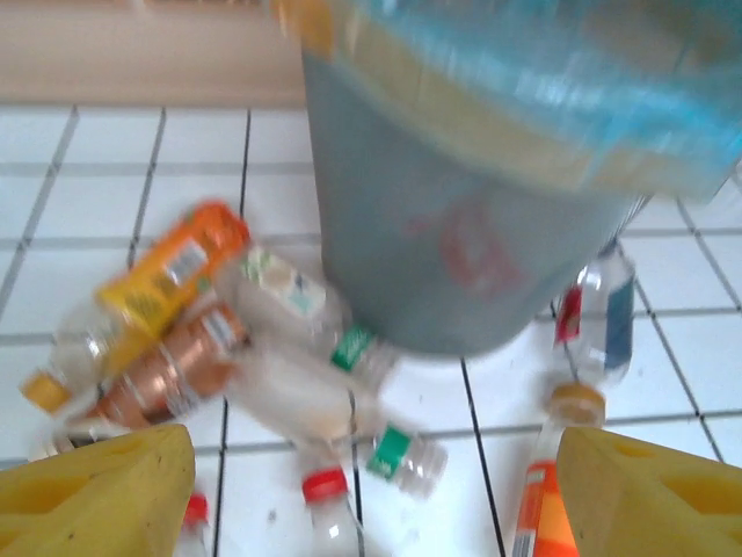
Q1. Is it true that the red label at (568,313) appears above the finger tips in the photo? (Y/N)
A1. Y.

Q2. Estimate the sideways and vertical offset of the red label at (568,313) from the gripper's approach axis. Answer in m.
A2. 0.168 right / 0.126 down

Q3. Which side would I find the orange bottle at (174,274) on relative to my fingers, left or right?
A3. left

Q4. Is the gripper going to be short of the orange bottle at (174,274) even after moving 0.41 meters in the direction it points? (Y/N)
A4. N.

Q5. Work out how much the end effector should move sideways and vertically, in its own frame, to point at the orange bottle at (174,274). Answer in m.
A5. 0.157 left / 0.084 down

